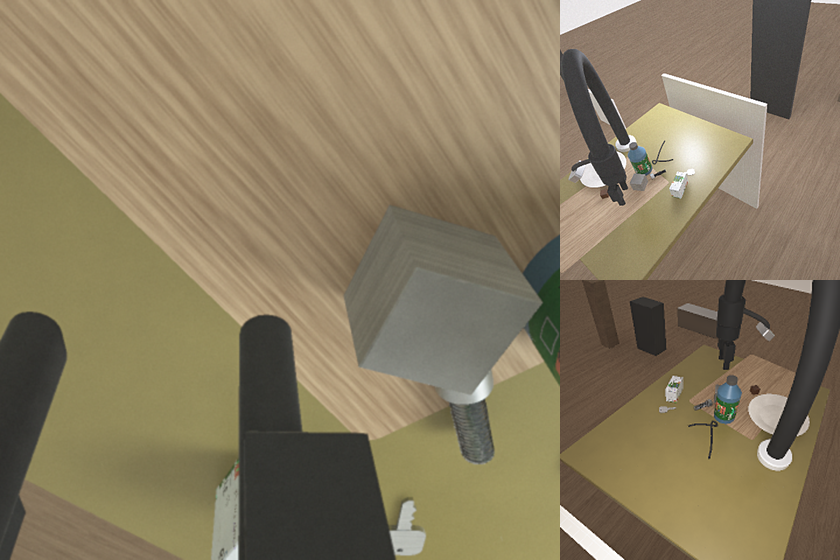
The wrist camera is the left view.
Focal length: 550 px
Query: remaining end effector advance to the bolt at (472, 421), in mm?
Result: 53
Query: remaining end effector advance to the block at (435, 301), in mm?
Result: 32
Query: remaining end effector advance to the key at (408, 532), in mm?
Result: 65
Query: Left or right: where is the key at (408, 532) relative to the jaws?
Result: right
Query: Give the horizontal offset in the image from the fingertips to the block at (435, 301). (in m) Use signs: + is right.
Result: +0.088
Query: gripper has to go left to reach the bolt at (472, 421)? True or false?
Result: false
